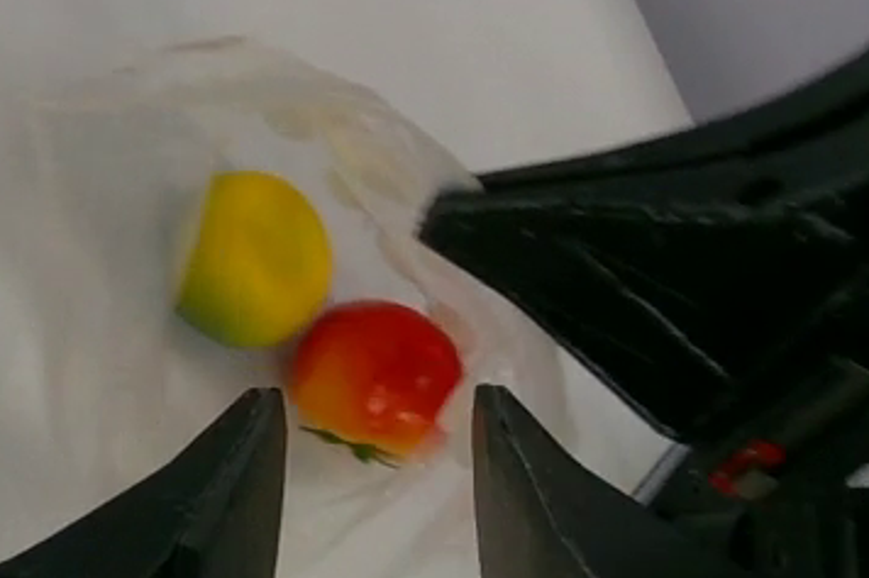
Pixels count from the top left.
Query: Is the pixel column number of the yellow lemon higher than that of the image's centre column?
Result: no
Query: Which way should the yellow lemon slide to get farther from the centre of the photo, right or left?
Result: left
